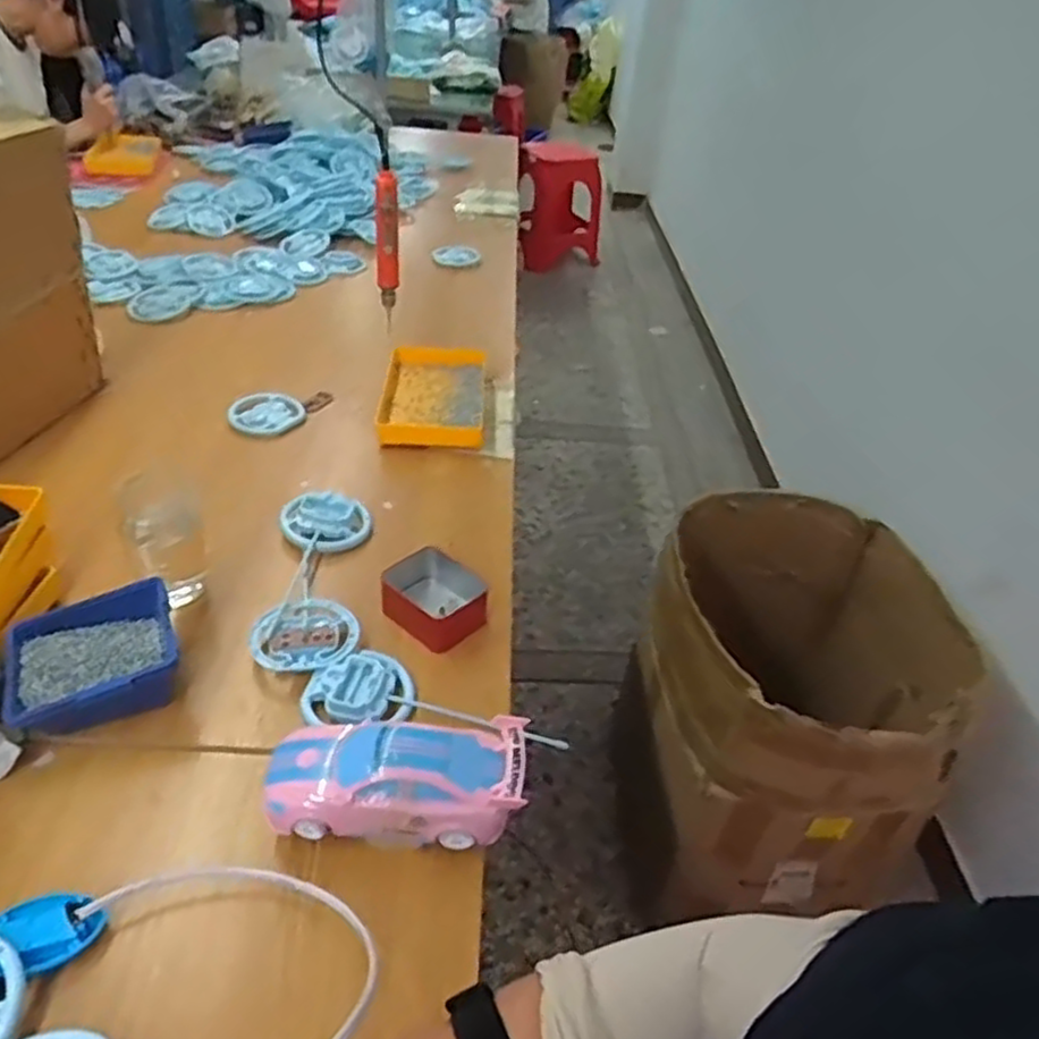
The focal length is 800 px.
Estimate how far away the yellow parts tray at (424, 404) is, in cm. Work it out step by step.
Edge pixels: (378, 404), (485, 403)
Physical size parallel to the image plane ≈ 15.0 cm
Size in the image = √((485 - 378)² + (404 - 403)²) = 107 px
Depth = focal length · physical size / size in the image = 800 · 15.0 / 107 = 112.1 cm
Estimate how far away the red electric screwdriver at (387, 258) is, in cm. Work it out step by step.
Edge pixels: (385, 169), (388, 328)
Physical size parallel to the image plane ≈ 22.1 cm
Size in the image = √((388 - 385)² + (328 - 169)²) = 159 px
Depth = focal length · physical size / size in the image = 800 · 22.1 / 159 = 111.2 cm
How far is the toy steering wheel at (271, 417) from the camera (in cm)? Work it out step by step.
Edge pixels: (226, 414), (307, 414)
Physical size parallel to the image plane ≈ 11.0 cm
Size in the image = 307 - 226 = 81 px
Depth = focal length · physical size / size in the image = 800 · 11.0 / 81 = 108.6 cm
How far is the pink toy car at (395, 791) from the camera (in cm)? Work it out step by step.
Edge pixels: (262, 781), (525, 781)
Physical size parallel to the image plane ≈ 20.9 cm
Size in the image = 525 - 262 = 263 px
Depth = focal length · physical size / size in the image = 800 · 20.9 / 263 = 63.6 cm
